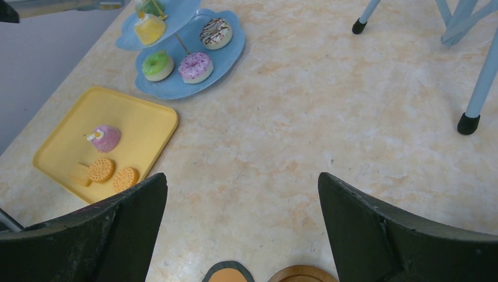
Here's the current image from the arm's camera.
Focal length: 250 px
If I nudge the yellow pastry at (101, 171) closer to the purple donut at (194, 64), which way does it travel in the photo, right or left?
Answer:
right
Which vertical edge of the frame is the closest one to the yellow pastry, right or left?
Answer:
left
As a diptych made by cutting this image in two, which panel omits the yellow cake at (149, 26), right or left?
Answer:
right
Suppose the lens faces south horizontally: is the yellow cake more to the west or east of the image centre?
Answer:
east
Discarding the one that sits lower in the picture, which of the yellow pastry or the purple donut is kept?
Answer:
the purple donut
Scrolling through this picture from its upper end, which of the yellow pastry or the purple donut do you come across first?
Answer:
the purple donut
